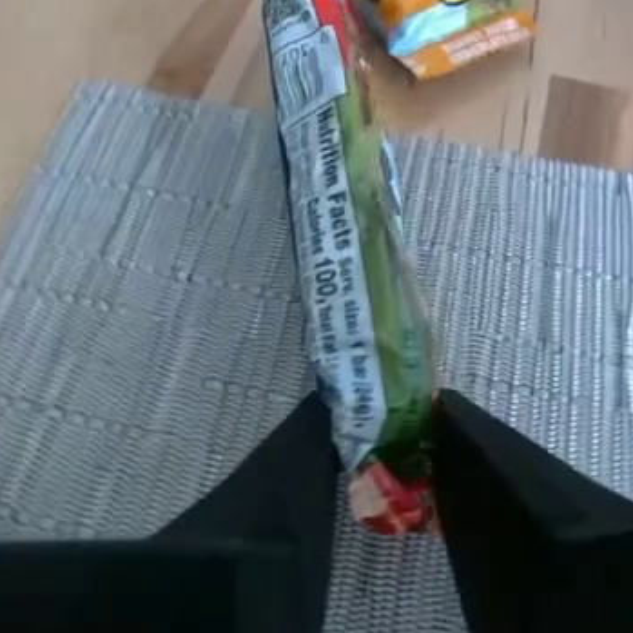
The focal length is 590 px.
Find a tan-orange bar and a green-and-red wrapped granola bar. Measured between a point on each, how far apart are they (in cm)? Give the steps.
Tan-orange bar: at (443, 20), depth ≈ 15.5 cm
Green-and-red wrapped granola bar: at (343, 311), depth ≈ 9.6 cm
Offset in the image plane ≈ 8.2 cm
Depth offset = 15.5 - 9.6 = 5.9 cm
Straight-line distance = sqrt(offset in the image plane^2 + depth offset^2) = sqrt(8.2^2 + 5.9^2) = 10.1 cm
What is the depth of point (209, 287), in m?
0.13
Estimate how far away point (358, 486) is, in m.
0.09
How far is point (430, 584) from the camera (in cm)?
10.5
